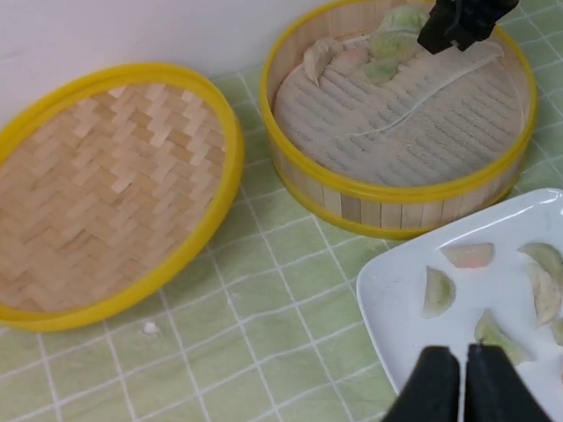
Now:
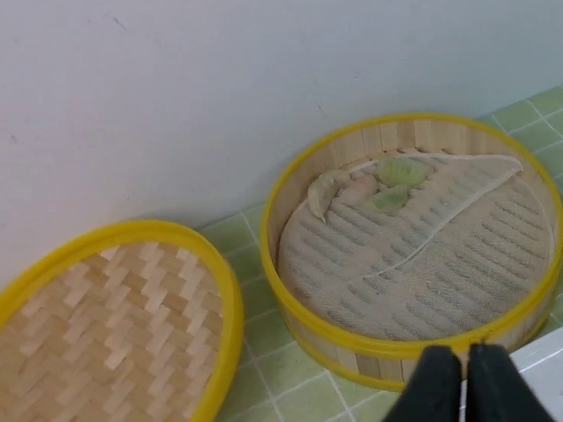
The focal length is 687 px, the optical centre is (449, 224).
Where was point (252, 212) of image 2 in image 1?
[250, 73]
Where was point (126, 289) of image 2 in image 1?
[132, 125]
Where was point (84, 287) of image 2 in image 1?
[92, 120]
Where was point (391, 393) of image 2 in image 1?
[369, 240]
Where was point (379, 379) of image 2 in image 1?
[359, 223]
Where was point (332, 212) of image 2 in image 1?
[325, 77]
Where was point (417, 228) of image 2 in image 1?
[402, 99]
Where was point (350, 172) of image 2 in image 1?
[344, 44]
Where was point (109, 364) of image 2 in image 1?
[115, 188]
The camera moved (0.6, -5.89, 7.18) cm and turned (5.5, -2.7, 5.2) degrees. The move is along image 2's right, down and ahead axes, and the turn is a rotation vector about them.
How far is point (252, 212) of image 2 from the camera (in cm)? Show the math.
Same point in image 1: (250, 73)
Lens distortion: small
Without the rotation = (250, 73) rotated by (-5.5, 2.7, -5.2) degrees = (278, 159)
Disparity in y = 159 - 212 = -53 px
Pixels from centre = 159 - 224 = -65 px
Depth = (focal length · move down - pixels from centre · move ahead) / disparity = (687 · (-5.89) - (-65) · 7.18) / (-53) = (-4046.43 - (-466.7)) / (-53) = -3579.73 / (-53) = 67.5 cm
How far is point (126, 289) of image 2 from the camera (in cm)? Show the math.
Same point in image 1: (132, 125)
Lens distortion: small
Without the rotation = (132, 125) rotated by (-5.5, 2.7, -5.2) degrees = (168, 220)
Disparity in y = 220 - 289 = -69 px
Pixels from centre = 220 - 224 = -4 px
Depth = (focal length · move down - pixels from centre · move ahead) / disparity = (687 · (-5.89) - (-4) · 7.18) / (-69) = (-4046.43 - (-28.72)) / (-69) = -4017.71 / (-69) = 58.2 cm
